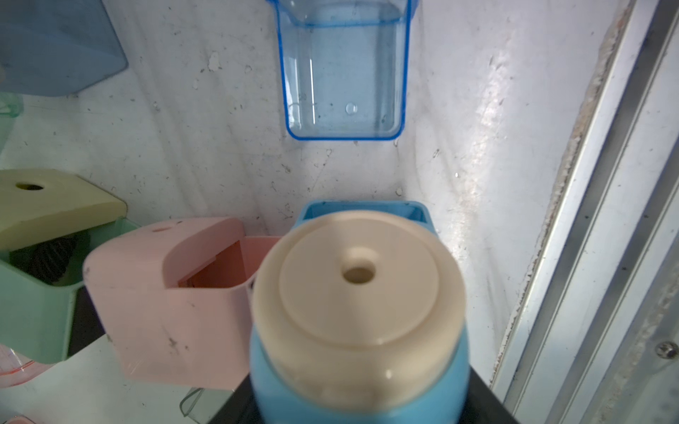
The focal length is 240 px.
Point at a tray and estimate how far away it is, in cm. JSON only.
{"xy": [343, 72], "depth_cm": 11.5}
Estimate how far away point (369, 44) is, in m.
0.111
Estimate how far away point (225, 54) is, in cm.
11.8
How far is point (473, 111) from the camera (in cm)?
11.4
